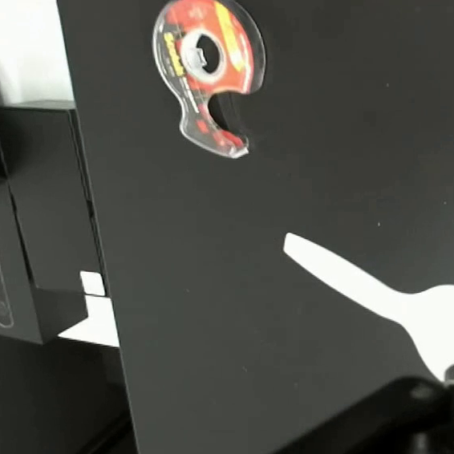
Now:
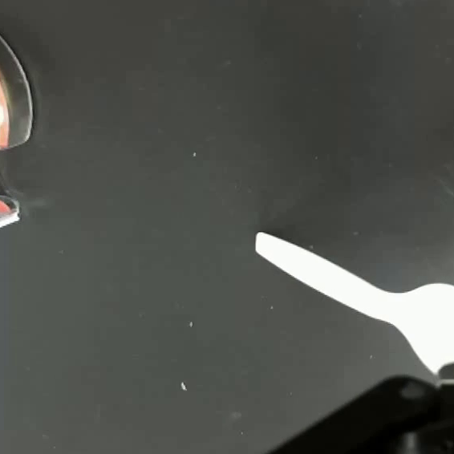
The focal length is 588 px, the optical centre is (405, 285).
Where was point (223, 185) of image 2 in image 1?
[409, 106]
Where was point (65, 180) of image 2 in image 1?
[285, 116]
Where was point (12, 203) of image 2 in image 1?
[244, 139]
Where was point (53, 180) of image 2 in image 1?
[276, 118]
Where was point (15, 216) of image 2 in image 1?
[246, 150]
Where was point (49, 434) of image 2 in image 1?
[260, 330]
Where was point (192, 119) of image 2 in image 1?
[387, 56]
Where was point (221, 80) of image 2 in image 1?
[411, 23]
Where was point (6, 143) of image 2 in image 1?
[249, 89]
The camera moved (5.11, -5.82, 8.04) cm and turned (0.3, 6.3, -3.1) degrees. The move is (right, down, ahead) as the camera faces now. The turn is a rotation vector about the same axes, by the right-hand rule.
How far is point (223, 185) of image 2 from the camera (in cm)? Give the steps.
Match in image 1: (409, 106)
Lens distortion: small
Without the rotation = (409, 106) rotated by (-0.3, -6.3, 3.1) degrees = (354, 107)
Shift in x = 354 - 223 = 131 px
Pixels from centre = 354 - 405 = -51 px
Depth = (focal length × move right - pixels from centre × move ahead) / shift = (588 × 5.11 - (-51) × 8.04) / 131 = (3004.68 - (-410.04)) / 131 = 3414.72 / 131 = 26.1 cm
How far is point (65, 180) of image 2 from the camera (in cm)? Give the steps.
Match in image 1: (285, 116)
Lens distortion: small
Without the rotation = (285, 116) rotated by (-0.3, -6.3, 3.1) degrees = (226, 106)
Shift in x = 226 - 65 = 161 px
Pixels from centre = 226 - 405 = -179 px
Depth = (focal length × move right - pixels from centre × move ahead) / shift = (588 × 5.11 - (-179) × 8.04) / 161 = (3004.68 - (-1439.16)) / 161 = 4443.84 / 161 = 27.6 cm
